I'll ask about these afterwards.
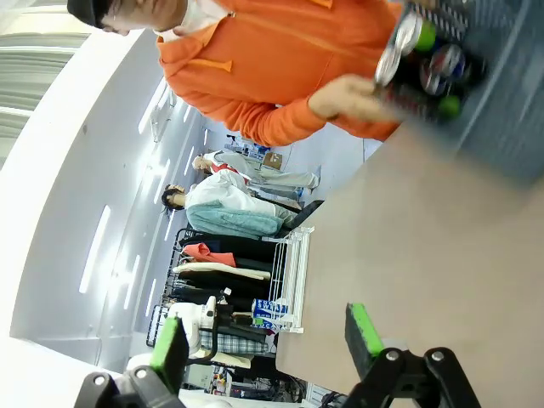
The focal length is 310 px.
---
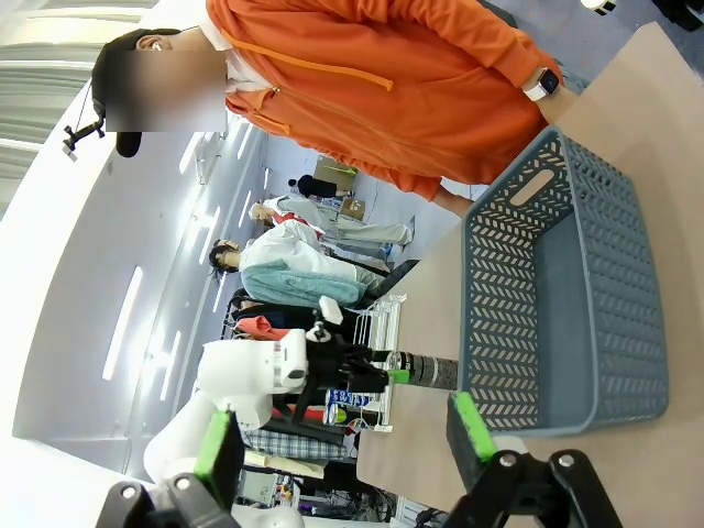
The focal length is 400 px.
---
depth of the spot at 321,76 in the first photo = 560 millimetres
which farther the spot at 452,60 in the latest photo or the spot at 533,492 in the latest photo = the spot at 452,60 in the latest photo
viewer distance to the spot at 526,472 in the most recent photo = 90 millimetres
